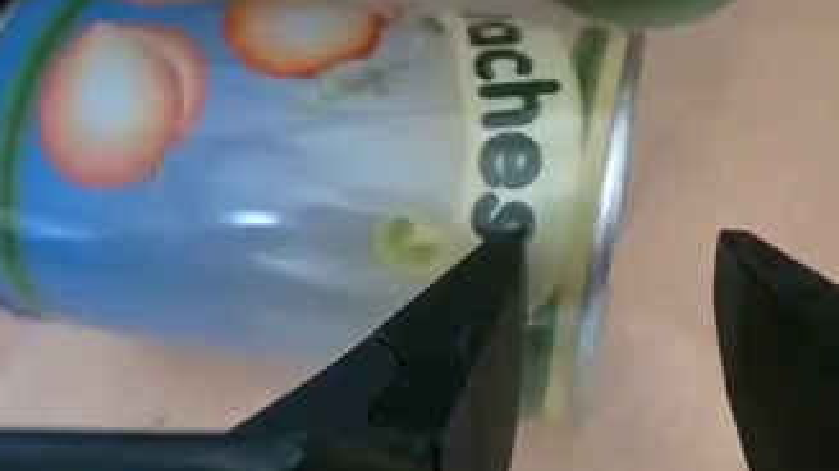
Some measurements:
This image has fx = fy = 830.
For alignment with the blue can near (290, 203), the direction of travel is left.
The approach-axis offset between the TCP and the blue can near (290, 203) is 0.5 centimeters.
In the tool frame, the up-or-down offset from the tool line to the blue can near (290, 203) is 0.6 centimeters up.
